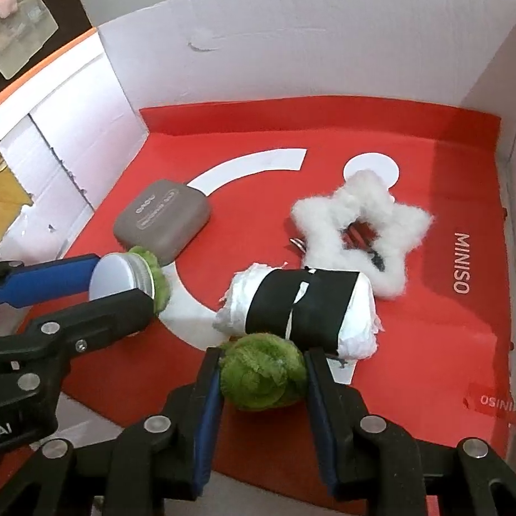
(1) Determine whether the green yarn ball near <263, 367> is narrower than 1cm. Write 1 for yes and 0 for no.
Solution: 0
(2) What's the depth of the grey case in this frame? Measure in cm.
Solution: 17.3cm
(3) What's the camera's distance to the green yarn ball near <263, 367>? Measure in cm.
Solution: 10.4cm
